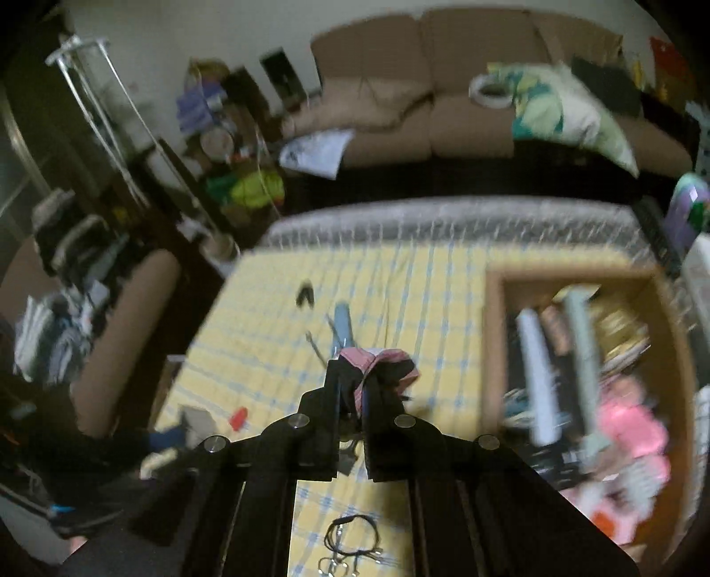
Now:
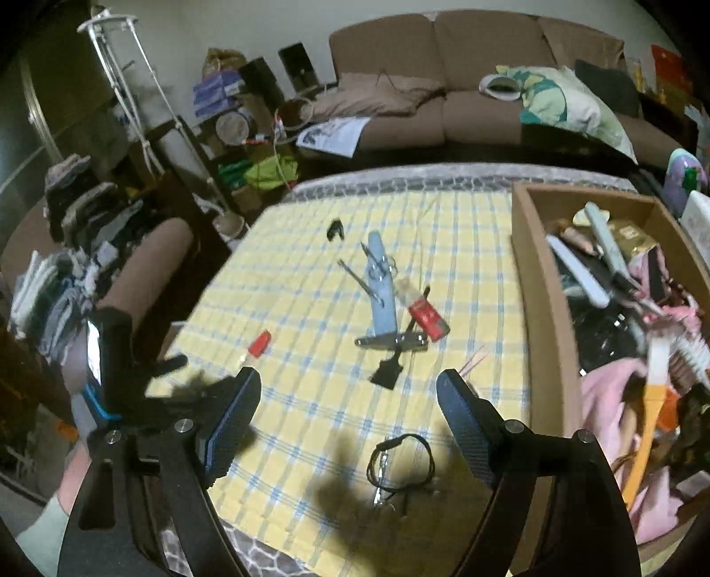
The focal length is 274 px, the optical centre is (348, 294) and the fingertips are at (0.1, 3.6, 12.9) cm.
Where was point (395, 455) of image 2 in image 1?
[348, 529]
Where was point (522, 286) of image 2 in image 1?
[484, 377]
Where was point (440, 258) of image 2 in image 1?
[405, 339]
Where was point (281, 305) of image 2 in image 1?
[255, 379]
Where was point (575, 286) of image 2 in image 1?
[526, 411]
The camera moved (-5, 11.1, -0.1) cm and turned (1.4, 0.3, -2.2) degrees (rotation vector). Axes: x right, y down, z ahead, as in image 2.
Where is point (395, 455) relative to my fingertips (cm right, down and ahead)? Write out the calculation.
Match in image 1: (348, 529)
Lens distortion: too large to triangulate
Depth ≈ 19.9 cm
Right of the camera ≈ 3.9 cm
Down from the camera ≈ 13.5 cm
Offset = (right, down, depth) - fingertips = (3.9, 13.5, 19.9) - (0.1, 3.6, 12.9) = (3.8, 9.9, 7.0) cm
Between the fingers? no
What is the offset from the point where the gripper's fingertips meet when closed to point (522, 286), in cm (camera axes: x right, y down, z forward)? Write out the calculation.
Match in image 1: (484, 377)
Lens distortion: too large to triangulate
Depth ≈ 25.6 cm
Right of the camera ≈ 19.0 cm
Down from the camera ≈ -0.9 cm
Offset = (right, down, depth) - fingertips = (19.0, -0.9, 25.6) - (0.1, 3.6, 12.9) = (18.9, -4.5, 12.7) cm
Between the fingers? no
